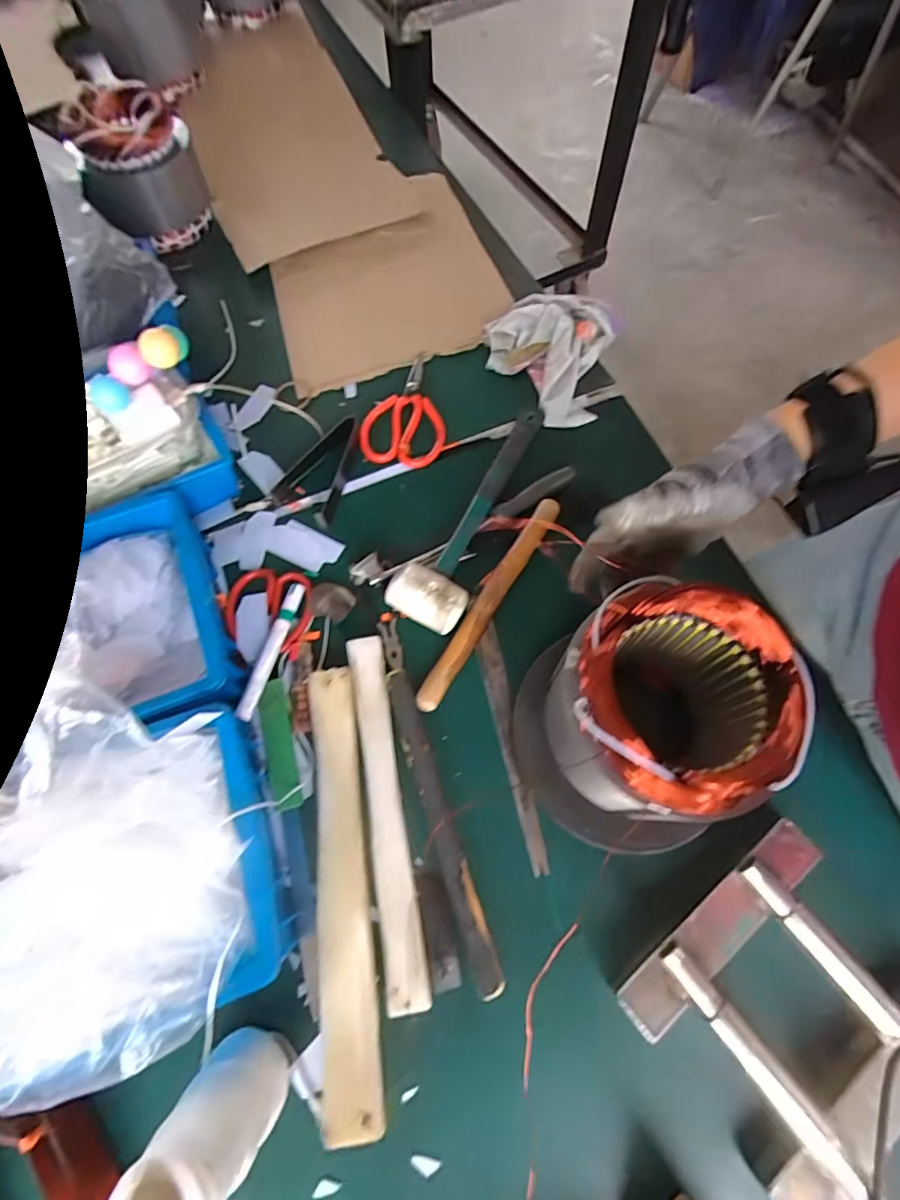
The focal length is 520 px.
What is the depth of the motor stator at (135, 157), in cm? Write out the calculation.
Endpoints: (134, 80), (134, 238)
Actual size ≈ 20.3 cm
Apparent size = 238 - 80 = 158 px
Depth = focal length × actual size / apparent size = 520 × 20.3 / 158 = 66.8 cm
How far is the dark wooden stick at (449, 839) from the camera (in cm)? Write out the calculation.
Endpoints: (389, 671), (494, 999)
Actual size ≈ 29.8 cm
Apparent size = √((494 - 389)² + (999 - 671)²) = 344 px
Depth = focal length × actual size / apparent size = 520 × 29.8 / 344 = 45.0 cm
